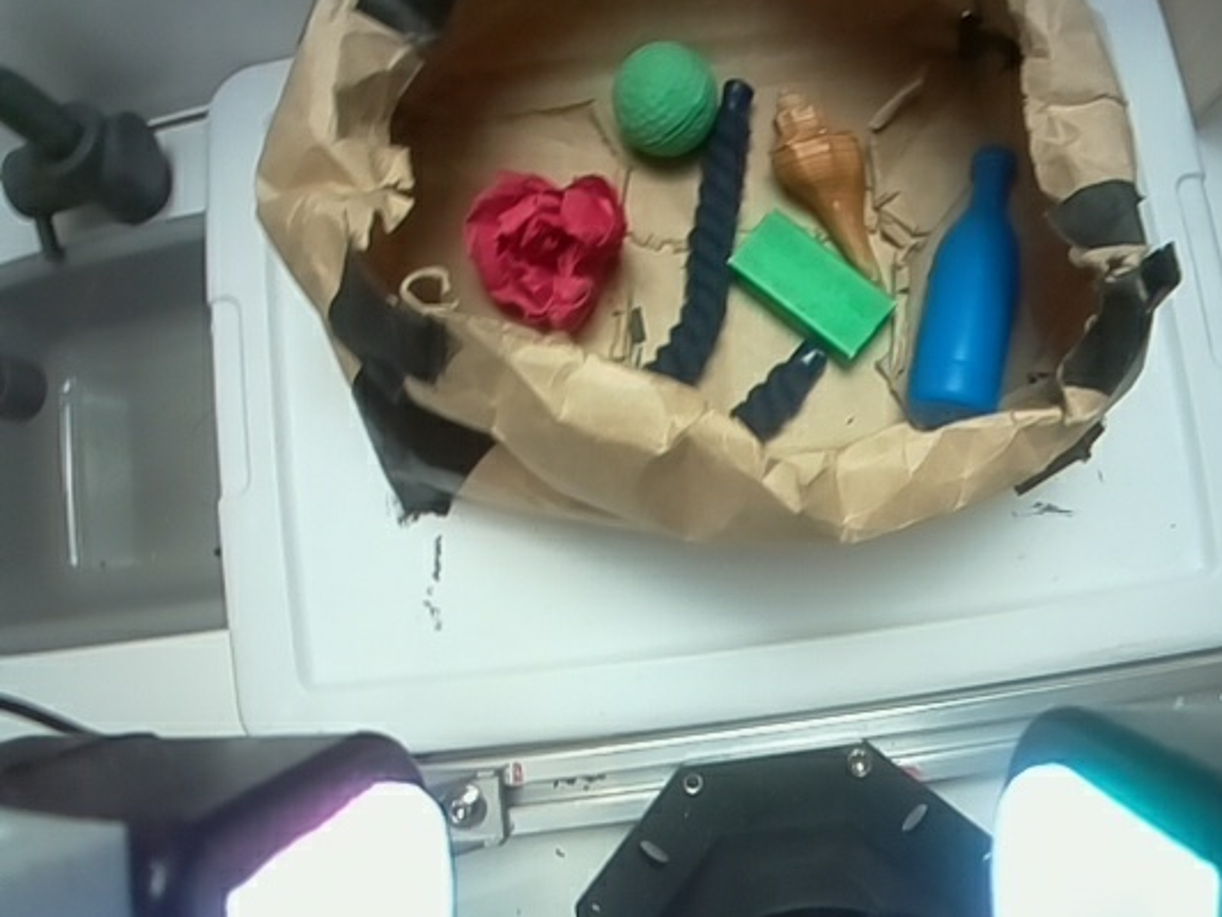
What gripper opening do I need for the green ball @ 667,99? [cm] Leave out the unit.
4.0
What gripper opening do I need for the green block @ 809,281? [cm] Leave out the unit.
3.2
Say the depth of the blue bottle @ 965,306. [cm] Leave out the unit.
27.5
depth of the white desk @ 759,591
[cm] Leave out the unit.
29.7
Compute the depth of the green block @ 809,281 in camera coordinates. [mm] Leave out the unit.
289
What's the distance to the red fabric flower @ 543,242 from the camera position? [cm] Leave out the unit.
27.0
